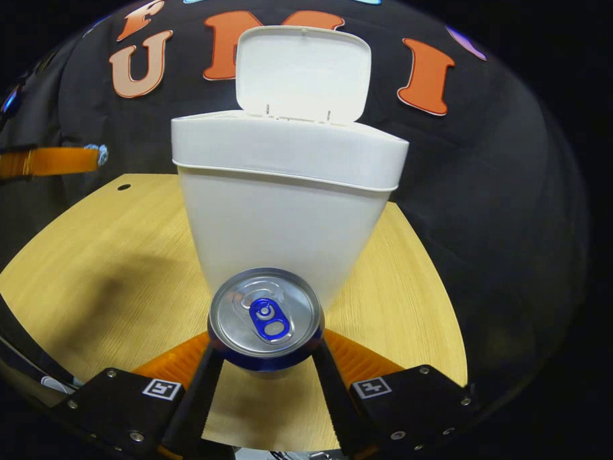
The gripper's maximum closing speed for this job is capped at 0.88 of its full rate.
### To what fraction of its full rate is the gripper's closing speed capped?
0.88 of full rate

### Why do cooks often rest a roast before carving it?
Resting helps the meat keep more of its juices when it is cut.

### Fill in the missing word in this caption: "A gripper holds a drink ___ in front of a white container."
Can

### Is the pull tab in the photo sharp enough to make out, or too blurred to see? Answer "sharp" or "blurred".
Sharp

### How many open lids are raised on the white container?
One lid

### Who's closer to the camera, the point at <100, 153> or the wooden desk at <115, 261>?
the point at <100, 153>

